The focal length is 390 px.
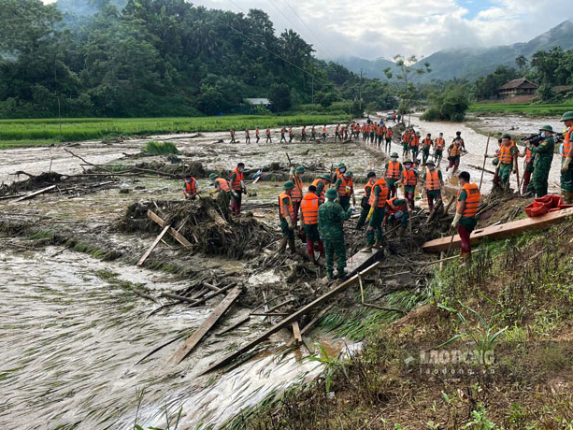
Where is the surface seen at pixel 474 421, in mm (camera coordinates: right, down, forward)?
(1483, 1626, 3047)

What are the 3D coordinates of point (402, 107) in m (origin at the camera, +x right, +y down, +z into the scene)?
(17.93, -16.55, 59.72)

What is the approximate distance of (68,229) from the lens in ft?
39.3

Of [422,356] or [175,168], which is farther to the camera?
[175,168]

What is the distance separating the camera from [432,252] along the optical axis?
856 cm

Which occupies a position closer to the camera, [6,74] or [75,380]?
[75,380]

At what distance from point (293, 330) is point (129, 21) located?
90300 mm

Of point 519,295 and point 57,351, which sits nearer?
point 519,295

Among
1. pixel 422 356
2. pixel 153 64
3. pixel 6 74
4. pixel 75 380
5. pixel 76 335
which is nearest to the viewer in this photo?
pixel 422 356

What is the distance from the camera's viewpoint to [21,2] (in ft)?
213

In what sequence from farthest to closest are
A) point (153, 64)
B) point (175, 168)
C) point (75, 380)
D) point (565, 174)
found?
point (153, 64), point (175, 168), point (565, 174), point (75, 380)

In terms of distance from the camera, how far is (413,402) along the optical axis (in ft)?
11.8

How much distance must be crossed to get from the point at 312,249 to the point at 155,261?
3993 millimetres

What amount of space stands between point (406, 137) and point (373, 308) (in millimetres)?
18761

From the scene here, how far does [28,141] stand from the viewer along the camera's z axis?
117ft

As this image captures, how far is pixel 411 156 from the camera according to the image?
2539cm

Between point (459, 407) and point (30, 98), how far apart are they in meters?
64.9

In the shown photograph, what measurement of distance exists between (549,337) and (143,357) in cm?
522

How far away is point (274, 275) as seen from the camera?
8.41 m

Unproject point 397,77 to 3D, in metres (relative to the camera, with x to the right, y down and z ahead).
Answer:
(16.20, -20.07, 56.23)

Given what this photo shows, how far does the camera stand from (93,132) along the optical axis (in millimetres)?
39870

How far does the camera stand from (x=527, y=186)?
35.2ft

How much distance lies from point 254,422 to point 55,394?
9.37ft
